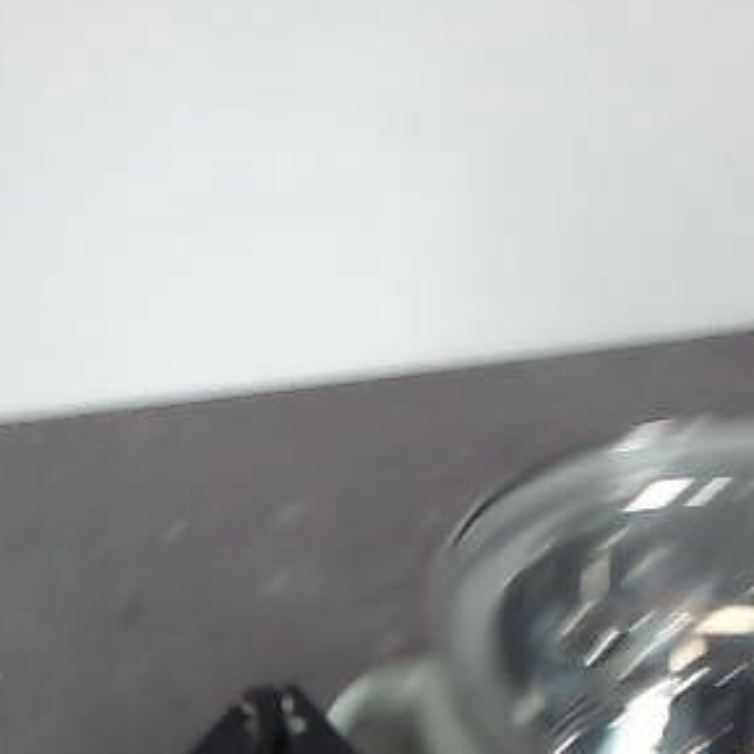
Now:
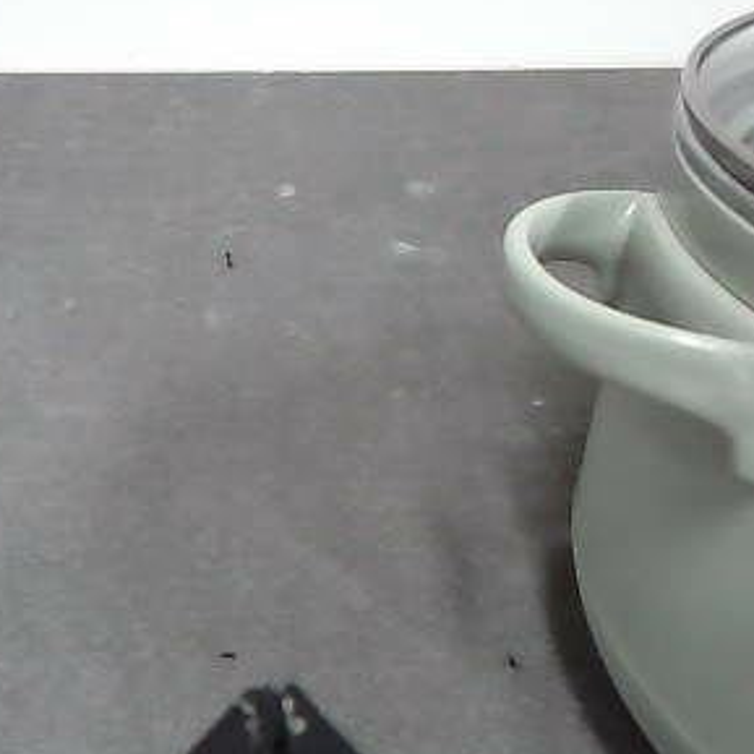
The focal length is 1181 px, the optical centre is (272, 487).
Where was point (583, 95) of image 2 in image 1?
[420, 399]
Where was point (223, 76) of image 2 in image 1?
[111, 409]
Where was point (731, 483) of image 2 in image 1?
out of view
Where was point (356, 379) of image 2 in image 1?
hidden
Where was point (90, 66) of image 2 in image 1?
out of view
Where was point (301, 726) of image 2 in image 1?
on the gripper
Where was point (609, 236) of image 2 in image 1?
[393, 699]
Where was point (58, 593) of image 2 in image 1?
out of view
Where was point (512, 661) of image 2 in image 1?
out of view
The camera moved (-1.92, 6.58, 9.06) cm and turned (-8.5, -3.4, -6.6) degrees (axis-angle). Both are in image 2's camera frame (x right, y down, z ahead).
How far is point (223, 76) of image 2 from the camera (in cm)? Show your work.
Same point in image 1: (111, 409)
Lens distortion: small
Without the rotation = (111, 409) rotated by (8.5, 3.4, 6.6) degrees = (199, 217)
Shift in y = 217 - 76 = 141 px
Pixels from centre = 217 - 487 = -270 px
Depth = (focal length * move down - pixels from centre * move ahead) / shift = (1181 * 6.58 - (-270) * 9.06) / 141 = (7770.98 - (-2446.2)) / 141 = 10217.18 / 141 = 72.5 cm
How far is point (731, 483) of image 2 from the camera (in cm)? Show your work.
Same point in image 1: out of view, so can't triangulate
Depth by eye ≈ 20.8 cm
